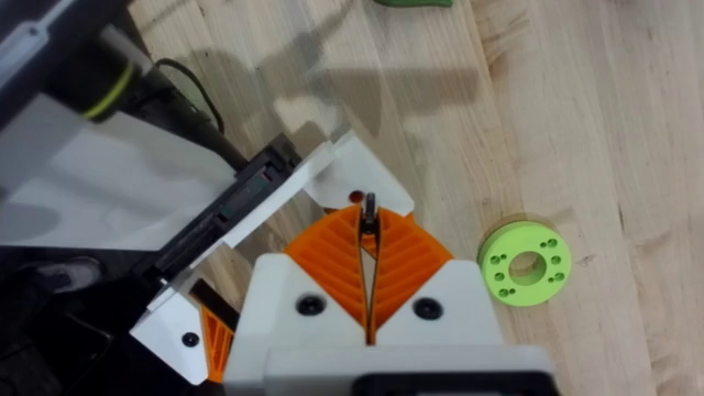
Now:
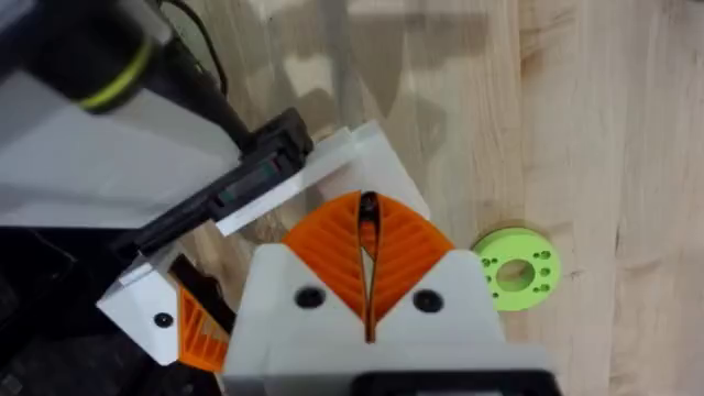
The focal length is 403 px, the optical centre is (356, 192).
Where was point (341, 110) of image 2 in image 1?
[331, 135]
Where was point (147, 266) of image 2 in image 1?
[170, 290]
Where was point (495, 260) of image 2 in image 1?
[504, 256]
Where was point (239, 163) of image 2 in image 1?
[234, 180]
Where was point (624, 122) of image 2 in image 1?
[598, 104]
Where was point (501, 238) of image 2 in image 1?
[506, 233]
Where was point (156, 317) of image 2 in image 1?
[184, 337]
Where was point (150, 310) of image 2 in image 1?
[177, 332]
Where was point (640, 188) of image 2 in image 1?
[631, 164]
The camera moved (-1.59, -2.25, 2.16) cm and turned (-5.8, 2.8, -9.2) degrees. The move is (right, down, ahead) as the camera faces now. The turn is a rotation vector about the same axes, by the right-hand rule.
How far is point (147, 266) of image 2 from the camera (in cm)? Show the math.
Match in image 1: (170, 290)
Lens distortion: small
Without the rotation = (170, 290) rotated by (5.8, -2.8, 9.2) degrees = (138, 217)
Disparity in y = 217 - 266 = -49 px
Pixels from centre = 217 - 192 = 25 px
Depth = (focal length * move down - pixels from centre * move ahead) / disparity = (403 * (-2.25) - 25 * 2.16) / (-49) = (-906.75 - 54) / (-49) = -960.75 / (-49) = 19.6 cm
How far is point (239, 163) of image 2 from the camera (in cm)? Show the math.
Match in image 1: (234, 180)
Lens distortion: small
Without the rotation = (234, 180) rotated by (5.8, -2.8, 9.2) degrees = (218, 117)
Disparity in y = 117 - 163 = -46 px
Pixels from centre = 117 - 192 = -75 px
Depth = (focal length * move down - pixels from centre * move ahead) / disparity = (403 * (-2.25) - (-75) * 2.16) / (-46) = (-906.75 - (-162)) / (-46) = -744.75 / (-46) = 16.2 cm
